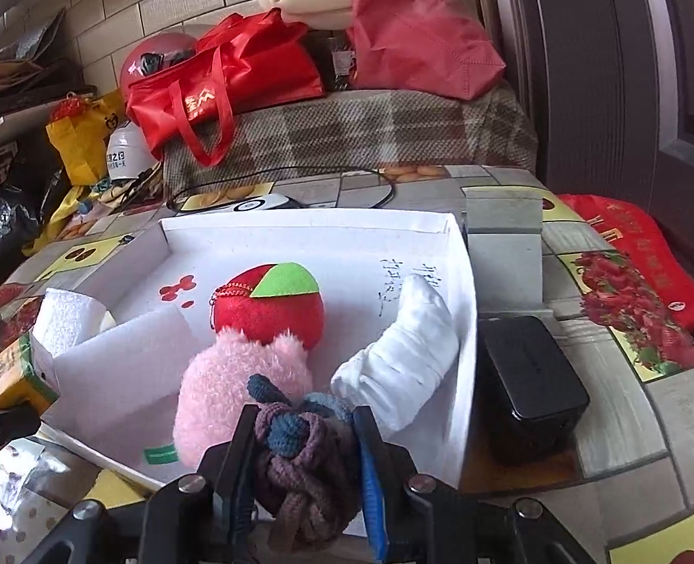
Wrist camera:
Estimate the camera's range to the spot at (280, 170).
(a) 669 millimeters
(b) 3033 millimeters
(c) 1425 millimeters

a

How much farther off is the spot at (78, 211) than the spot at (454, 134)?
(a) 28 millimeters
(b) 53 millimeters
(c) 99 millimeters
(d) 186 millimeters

d

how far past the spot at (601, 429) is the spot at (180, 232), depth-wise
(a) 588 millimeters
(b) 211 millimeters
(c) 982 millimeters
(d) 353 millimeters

b

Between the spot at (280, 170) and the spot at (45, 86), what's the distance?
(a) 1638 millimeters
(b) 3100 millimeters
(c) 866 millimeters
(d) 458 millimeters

c

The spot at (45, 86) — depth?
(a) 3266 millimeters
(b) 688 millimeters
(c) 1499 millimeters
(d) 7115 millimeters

b

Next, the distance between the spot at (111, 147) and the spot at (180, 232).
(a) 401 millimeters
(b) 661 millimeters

b

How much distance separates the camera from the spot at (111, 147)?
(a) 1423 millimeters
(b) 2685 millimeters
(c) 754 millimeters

c

